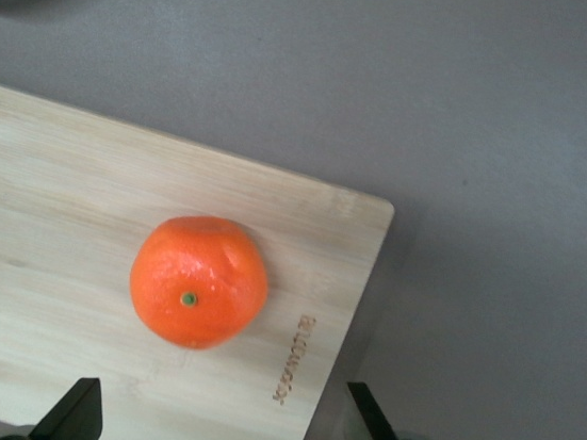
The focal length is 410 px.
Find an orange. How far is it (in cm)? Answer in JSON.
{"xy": [197, 273], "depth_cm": 20.9}
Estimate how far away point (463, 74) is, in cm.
23.8
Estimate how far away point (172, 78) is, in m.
0.248
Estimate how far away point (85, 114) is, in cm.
24.5
